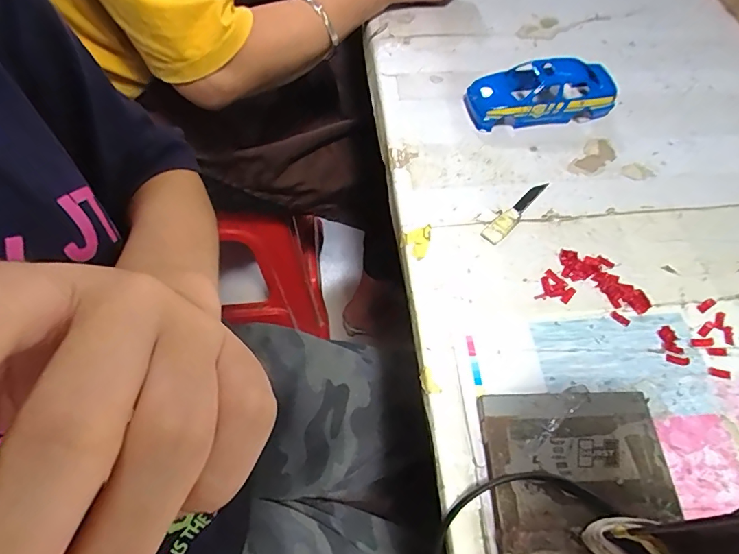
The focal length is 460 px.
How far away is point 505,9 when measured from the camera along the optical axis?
51.3 centimetres

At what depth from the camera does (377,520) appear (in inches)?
18.81

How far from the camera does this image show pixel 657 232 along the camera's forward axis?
1.172 feet

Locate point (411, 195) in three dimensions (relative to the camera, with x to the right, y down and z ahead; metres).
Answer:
(0.034, -0.067, 0.374)

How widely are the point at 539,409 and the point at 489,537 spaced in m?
0.076

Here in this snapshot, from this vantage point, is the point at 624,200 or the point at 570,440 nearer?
the point at 570,440

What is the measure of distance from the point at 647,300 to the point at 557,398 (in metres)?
0.105

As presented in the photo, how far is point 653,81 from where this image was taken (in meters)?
0.439

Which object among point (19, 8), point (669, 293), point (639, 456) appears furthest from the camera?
point (669, 293)

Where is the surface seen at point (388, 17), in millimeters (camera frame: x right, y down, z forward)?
(21, -281, 497)

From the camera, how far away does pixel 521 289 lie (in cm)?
33.2

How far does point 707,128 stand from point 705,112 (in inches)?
0.87

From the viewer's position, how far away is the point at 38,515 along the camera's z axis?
0.065 metres

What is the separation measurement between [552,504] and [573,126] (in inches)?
12.85

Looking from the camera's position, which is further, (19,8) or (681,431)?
(681,431)

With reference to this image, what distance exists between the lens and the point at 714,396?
286 millimetres

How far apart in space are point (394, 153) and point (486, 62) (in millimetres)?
155

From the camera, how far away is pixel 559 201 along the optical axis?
1.211ft

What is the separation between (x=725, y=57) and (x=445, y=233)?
13.69 inches

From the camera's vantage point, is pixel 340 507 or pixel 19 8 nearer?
pixel 19 8

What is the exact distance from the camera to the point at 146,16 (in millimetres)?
358

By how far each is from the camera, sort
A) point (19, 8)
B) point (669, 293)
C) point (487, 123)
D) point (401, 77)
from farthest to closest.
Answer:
point (401, 77)
point (487, 123)
point (669, 293)
point (19, 8)

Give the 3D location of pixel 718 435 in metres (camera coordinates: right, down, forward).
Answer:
(0.207, 0.094, 0.274)
